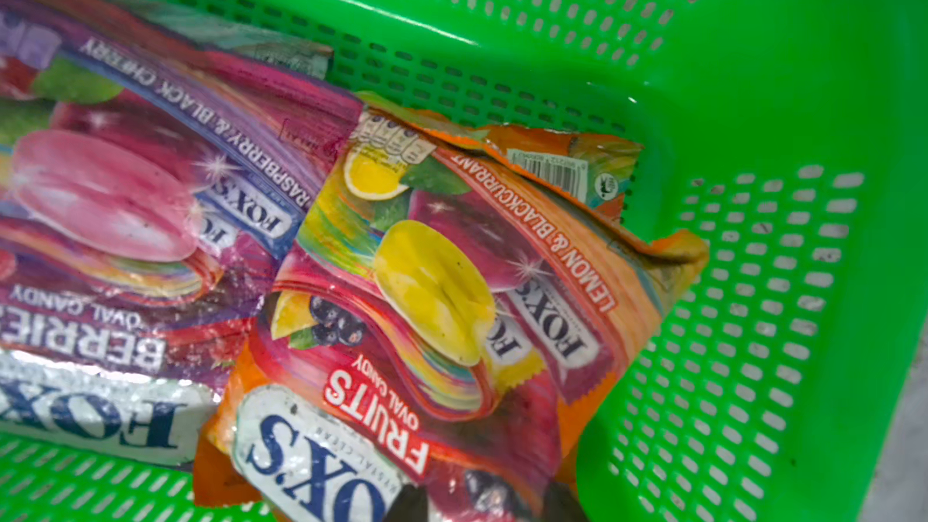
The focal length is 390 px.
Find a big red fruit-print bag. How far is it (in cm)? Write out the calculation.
Location: (465, 311)
Opposite edges: (278, 293), (572, 447)
Span in the image = sqrt((572 - 278)^2 + (447 - 293)^2) = 332 px
True span: about 10.1 cm
Distance from the camera = focal length * true span / span in the image = 390 * 10.1 / 332 = 11.9 cm
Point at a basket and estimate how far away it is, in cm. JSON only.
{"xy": [788, 58], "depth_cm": 12.9}
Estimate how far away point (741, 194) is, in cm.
15.6
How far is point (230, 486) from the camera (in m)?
0.148
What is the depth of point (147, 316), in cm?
13.4
